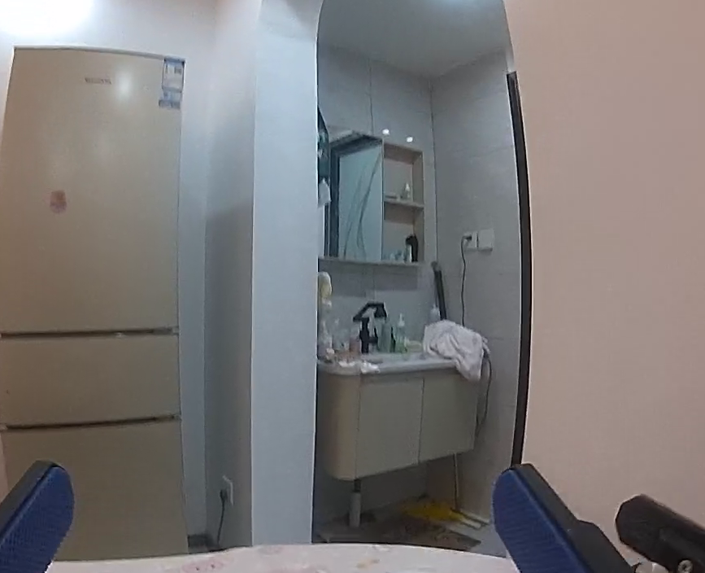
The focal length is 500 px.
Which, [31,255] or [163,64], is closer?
[31,255]

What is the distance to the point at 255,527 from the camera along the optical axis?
151.6 centimetres

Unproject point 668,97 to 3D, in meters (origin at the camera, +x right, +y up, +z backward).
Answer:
(0.422, 0.250, -0.528)

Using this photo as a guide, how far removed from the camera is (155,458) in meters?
1.26

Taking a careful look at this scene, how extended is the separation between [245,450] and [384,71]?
199.7cm

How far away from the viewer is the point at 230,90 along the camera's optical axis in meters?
1.75

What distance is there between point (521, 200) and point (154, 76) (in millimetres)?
1628

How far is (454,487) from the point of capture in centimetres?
237.8

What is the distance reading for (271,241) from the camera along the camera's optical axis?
5.188ft

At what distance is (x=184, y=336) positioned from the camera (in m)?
1.83

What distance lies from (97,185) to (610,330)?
1.23 metres

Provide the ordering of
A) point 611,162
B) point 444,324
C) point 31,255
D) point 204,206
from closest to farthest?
point 611,162 → point 31,255 → point 204,206 → point 444,324

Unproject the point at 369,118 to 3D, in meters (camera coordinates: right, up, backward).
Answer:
(0.102, 0.839, -2.408)

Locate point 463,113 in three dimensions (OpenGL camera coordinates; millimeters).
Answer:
(596, 900, -2470)

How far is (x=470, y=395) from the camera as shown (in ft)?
6.89

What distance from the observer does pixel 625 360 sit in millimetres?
594

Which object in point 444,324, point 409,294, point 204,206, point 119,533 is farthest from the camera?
point 409,294

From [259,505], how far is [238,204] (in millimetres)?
1017

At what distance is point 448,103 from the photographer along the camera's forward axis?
255.0 cm

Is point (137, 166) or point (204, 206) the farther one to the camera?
point (204, 206)

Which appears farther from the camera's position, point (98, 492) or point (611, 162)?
point (98, 492)

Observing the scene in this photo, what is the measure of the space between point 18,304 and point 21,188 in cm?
31.0

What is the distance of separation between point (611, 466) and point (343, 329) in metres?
1.69
